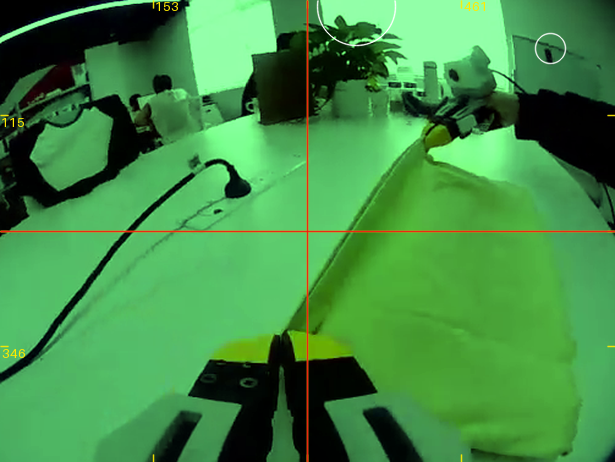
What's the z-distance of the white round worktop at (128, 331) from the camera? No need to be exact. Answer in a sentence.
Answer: Judging by eye, the white round worktop at (128, 331) is 151mm from the camera.
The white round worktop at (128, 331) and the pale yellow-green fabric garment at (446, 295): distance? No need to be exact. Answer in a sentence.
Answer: The Euclidean distance from the white round worktop at (128, 331) to the pale yellow-green fabric garment at (446, 295) measures 236mm.
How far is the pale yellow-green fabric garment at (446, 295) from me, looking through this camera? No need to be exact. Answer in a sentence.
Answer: Looking through the camera, the pale yellow-green fabric garment at (446, 295) is about 160mm away.
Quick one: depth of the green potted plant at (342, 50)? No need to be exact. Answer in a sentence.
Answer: Looking through the camera, the green potted plant at (342, 50) is about 671mm away.
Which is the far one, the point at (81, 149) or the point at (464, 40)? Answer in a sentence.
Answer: Measured from the camera, the farther of the point at (81, 149) and the point at (464, 40) is the point at (464, 40).
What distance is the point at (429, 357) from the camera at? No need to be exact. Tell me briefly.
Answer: The depth at the point at (429, 357) is 122mm.
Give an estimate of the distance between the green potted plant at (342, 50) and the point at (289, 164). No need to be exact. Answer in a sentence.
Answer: Measured point to point, the green potted plant at (342, 50) and the point at (289, 164) are 543mm apart.
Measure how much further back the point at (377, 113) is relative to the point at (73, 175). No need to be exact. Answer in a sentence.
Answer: In this image, the point at (377, 113) is behind the point at (73, 175) by roughly 279mm.
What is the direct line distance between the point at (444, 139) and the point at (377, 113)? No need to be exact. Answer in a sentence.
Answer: The segment joining the point at (444, 139) and the point at (377, 113) has a length of 544mm.
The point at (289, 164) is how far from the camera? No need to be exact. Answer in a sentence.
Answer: Judging by eye, the point at (289, 164) is 428mm from the camera.
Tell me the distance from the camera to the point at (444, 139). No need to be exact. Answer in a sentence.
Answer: The camera sees the point at (444, 139) at a depth of 327mm.
